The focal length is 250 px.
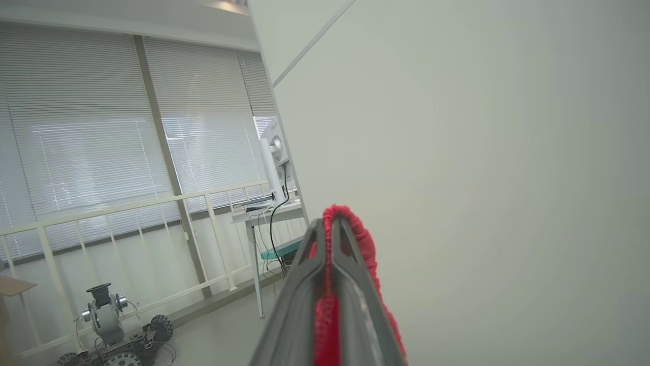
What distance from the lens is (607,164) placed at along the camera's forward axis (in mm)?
237

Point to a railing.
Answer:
(126, 208)
